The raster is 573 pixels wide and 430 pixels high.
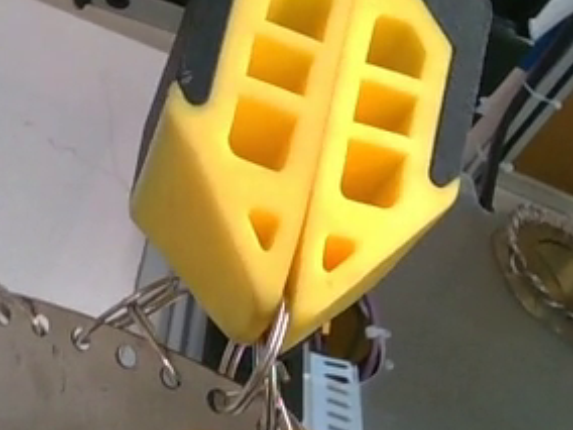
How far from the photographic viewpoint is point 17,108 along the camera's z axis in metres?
0.62

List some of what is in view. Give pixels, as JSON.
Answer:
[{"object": "keyring", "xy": [152, 299]}, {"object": "glass dish", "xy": [571, 277]}]

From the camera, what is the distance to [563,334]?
739 millimetres

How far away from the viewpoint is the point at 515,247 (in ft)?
2.58

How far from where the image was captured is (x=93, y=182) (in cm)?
59.8

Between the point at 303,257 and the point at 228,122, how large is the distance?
0.95 inches

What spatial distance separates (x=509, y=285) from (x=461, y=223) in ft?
0.26

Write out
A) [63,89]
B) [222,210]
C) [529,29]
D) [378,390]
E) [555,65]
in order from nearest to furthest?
[222,210], [529,29], [378,390], [63,89], [555,65]

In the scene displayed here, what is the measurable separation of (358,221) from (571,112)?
104.5cm

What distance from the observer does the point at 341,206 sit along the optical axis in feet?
0.42

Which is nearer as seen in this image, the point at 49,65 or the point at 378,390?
the point at 378,390

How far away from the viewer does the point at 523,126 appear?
2.699 ft

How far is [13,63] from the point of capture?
651mm

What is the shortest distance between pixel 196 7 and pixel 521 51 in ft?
0.29

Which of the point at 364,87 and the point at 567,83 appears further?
the point at 567,83

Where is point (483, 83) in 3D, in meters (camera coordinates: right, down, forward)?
(0.046, -0.031, 0.187)

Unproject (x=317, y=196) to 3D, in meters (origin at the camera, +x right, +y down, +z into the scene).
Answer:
(0.005, -0.003, 0.126)

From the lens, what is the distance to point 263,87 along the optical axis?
128mm
